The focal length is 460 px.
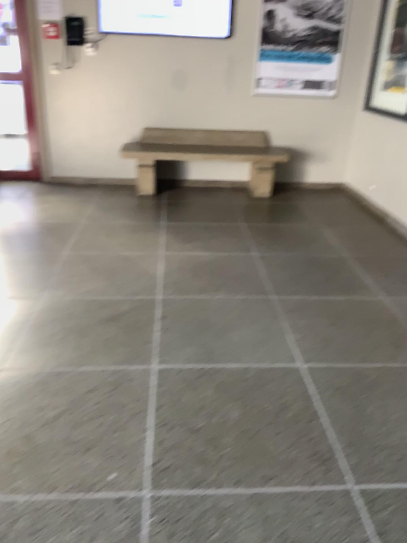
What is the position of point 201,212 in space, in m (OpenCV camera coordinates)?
(-0.03, -0.54, 4.30)

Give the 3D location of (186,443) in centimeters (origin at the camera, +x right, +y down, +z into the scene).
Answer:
(-7, 65, 172)

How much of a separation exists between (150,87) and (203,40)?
69 cm

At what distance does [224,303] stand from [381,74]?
302cm

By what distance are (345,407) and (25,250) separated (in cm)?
243

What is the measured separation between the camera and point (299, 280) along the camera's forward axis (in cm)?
305

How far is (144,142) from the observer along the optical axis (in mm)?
4680

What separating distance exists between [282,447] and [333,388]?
1.48 ft

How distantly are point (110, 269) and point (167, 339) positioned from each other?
3.02 feet

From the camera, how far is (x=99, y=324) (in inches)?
96.0

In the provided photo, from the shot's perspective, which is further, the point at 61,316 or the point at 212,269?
the point at 212,269

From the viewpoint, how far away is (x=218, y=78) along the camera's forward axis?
4.74 meters

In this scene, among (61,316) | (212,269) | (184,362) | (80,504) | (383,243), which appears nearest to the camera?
(80,504)

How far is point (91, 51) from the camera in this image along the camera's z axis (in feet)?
14.9

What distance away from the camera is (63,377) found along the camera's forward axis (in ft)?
6.68

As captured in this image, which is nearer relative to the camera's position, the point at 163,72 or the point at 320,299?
the point at 320,299

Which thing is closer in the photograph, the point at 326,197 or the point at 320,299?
the point at 320,299

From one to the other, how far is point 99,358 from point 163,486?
2.58 ft

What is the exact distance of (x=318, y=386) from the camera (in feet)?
6.73

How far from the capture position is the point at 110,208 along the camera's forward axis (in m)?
4.31

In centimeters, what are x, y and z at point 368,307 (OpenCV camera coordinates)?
(98, 22, 275)

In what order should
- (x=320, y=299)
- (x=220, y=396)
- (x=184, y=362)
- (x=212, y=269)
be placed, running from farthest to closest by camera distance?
(x=212, y=269)
(x=320, y=299)
(x=184, y=362)
(x=220, y=396)

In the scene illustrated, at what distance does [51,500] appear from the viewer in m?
1.47
